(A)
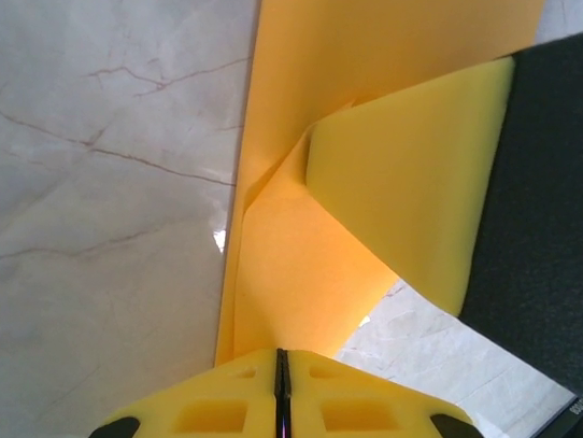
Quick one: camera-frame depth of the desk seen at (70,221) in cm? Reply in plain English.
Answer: The desk seen at (70,221) appears at a camera distance of 6.4 centimetres.
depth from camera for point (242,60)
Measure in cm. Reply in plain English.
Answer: The estimated depth of point (242,60) from the camera is 7.2 centimetres.
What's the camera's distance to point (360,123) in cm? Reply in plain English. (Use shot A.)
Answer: Relative to the camera, point (360,123) sits at a depth of 7.1 centimetres.
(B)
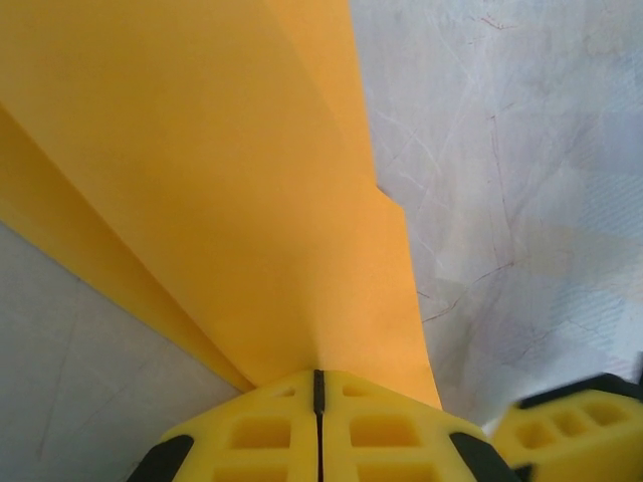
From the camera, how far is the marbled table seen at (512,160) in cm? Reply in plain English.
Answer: The range from the camera to the marbled table seen at (512,160) is 12.9 centimetres.
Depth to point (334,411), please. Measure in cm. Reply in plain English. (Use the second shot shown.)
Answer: Seen from the camera, point (334,411) lies at a depth of 7.0 centimetres.
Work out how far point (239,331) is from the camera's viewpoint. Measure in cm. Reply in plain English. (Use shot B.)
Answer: Point (239,331) is at a depth of 7.9 centimetres.
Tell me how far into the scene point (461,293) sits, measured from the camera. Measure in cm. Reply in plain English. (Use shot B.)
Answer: Point (461,293) appears at a camera distance of 12.8 centimetres.
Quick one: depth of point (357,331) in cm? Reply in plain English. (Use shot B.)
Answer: Point (357,331) sits 9.8 centimetres from the camera.
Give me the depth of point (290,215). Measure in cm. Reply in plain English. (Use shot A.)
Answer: The camera sees point (290,215) at a depth of 8.9 centimetres.
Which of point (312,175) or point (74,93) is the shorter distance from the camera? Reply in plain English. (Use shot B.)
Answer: From the camera's viewpoint, the closer of point (312,175) and point (74,93) is point (74,93).
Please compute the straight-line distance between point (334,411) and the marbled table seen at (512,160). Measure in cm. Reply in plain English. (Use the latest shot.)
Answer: The 3D distance between point (334,411) and the marbled table seen at (512,160) comes to 10.2 centimetres.
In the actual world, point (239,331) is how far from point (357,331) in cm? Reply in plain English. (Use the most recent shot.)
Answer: The 3D distance between point (239,331) and point (357,331) comes to 3.2 centimetres.
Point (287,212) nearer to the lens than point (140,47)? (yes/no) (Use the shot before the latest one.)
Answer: no
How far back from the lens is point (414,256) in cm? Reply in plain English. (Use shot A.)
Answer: Along the camera's viewing axis, point (414,256) is 6.1 centimetres out.
